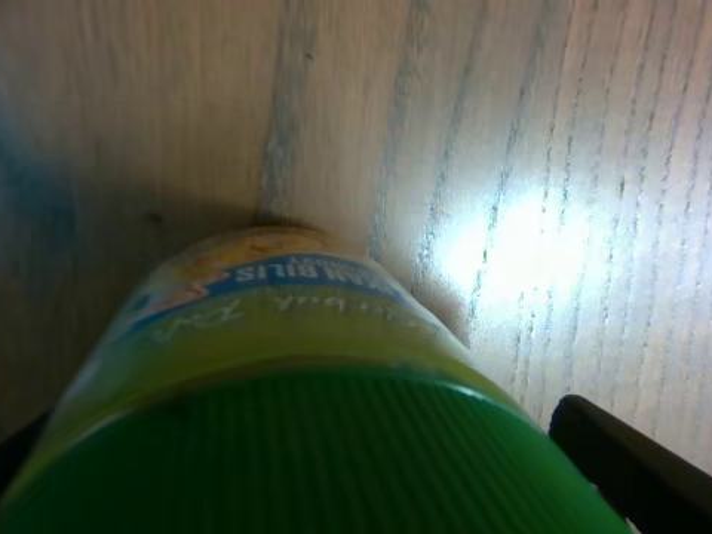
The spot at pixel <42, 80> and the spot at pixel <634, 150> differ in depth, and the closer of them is the spot at pixel <42, 80>.
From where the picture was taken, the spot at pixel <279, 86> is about 92 mm away.
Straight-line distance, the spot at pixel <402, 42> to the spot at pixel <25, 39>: 68 mm.
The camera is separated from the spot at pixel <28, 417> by 98 mm.
